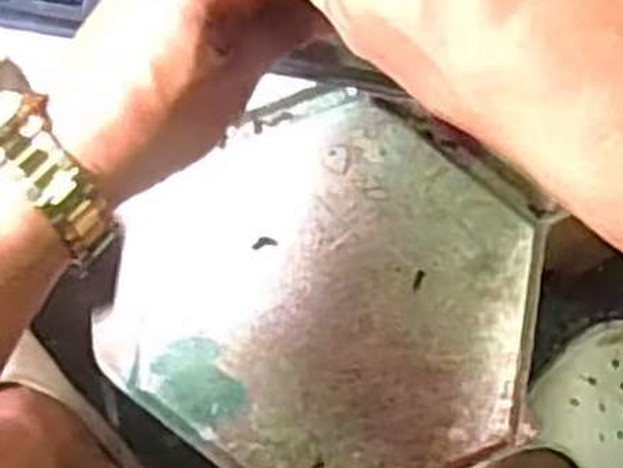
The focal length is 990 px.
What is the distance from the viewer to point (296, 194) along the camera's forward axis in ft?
1.615

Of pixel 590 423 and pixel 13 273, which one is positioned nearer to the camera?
pixel 13 273

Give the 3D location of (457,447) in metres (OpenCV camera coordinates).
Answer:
(0.072, 0.105, 0.486)

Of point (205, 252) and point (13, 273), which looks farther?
point (205, 252)

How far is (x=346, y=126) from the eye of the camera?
19.55 inches

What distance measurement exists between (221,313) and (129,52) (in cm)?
15.9

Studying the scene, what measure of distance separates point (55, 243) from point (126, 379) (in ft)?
0.486

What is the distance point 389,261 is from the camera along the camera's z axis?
1.615ft

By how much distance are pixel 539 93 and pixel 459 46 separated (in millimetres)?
23

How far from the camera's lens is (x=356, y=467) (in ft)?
1.582

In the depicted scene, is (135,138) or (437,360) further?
(437,360)

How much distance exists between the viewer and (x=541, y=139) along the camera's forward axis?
0.801 feet

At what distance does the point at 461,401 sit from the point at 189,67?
22.6 centimetres

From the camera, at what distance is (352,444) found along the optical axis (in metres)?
0.483

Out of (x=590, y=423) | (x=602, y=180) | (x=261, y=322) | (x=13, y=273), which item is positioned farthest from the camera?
(x=590, y=423)

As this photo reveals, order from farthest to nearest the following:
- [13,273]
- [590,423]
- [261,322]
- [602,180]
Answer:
1. [590,423]
2. [261,322]
3. [13,273]
4. [602,180]

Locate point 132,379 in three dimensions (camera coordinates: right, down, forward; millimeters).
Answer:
(-88, 71, 484)

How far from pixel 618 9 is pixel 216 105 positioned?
0.586 ft

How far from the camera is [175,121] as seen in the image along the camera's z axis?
1.206ft

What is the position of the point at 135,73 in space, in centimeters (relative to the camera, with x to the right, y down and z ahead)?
(-6.5, -5.9, 36.4)

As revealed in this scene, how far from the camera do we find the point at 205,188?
0.495 m

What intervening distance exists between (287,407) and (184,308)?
0.230 feet

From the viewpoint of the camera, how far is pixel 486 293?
49.5 cm
